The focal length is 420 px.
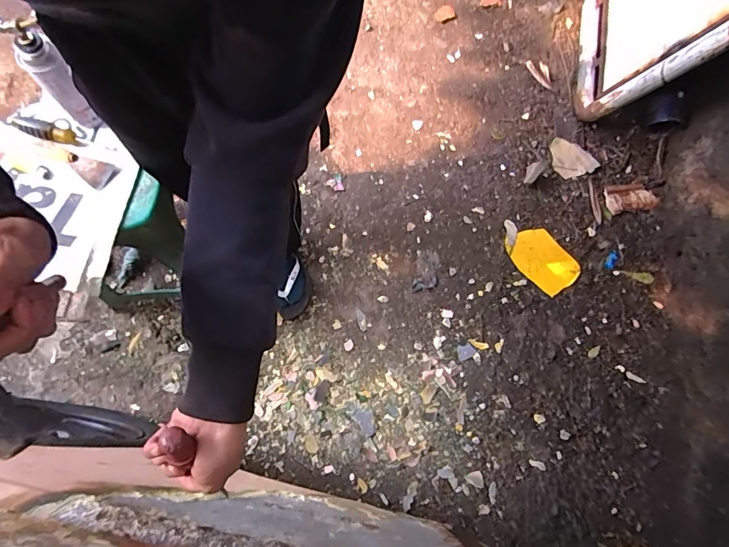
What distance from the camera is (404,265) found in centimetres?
121.7

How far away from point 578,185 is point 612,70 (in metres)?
0.351

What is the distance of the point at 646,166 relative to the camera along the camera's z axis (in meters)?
1.307

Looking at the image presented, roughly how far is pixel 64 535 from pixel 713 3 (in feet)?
5.072

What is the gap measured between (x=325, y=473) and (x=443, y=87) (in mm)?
1204

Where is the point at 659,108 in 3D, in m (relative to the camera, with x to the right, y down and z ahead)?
(0.906, -0.506, 1.289)

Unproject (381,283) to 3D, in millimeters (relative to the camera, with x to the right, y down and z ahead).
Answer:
(50, 28, 1200)

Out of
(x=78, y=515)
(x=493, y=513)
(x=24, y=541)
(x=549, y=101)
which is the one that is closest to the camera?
(x=24, y=541)

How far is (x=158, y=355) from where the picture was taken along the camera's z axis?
1137 mm

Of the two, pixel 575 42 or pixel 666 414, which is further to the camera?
pixel 575 42

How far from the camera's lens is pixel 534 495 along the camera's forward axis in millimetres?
1106

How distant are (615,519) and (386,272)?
887 millimetres

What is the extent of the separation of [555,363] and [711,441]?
376mm

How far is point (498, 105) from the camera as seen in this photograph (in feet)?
4.403

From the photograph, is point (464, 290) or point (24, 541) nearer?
point (24, 541)

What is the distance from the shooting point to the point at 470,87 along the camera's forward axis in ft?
4.402

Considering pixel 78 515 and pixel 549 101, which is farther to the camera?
pixel 549 101

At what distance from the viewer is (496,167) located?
129.7cm

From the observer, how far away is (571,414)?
3.766 feet

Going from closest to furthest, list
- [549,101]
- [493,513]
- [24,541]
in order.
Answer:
[24,541], [493,513], [549,101]

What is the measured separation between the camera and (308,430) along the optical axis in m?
1.106

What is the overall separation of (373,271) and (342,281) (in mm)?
92

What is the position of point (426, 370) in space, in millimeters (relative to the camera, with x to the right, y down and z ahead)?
(173, 270, 1164)
